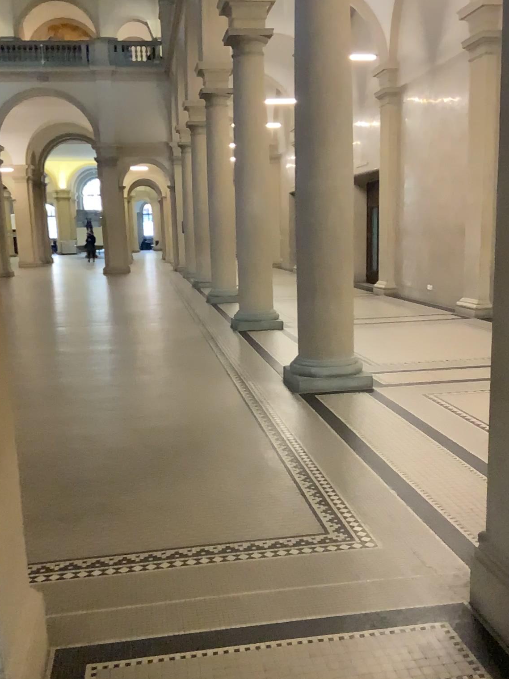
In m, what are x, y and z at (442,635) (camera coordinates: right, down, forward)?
(0.69, 1.09, 2.60)

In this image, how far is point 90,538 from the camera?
3536mm

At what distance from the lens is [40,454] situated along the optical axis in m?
4.72

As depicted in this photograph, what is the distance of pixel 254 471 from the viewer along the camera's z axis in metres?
4.41

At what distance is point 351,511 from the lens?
3774 millimetres

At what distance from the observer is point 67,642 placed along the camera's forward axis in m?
2.60

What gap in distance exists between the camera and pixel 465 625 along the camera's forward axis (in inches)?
105

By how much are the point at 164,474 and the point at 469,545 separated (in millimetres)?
1915

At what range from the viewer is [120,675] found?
241 centimetres

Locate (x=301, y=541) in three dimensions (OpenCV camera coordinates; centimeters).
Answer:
(23, 99, 345)

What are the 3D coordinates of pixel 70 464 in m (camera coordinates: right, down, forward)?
(-1.19, 0.81, 4.58)

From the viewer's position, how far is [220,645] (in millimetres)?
2568

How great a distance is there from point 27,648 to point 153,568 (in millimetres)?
1065

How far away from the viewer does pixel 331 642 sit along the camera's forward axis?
8.46 ft
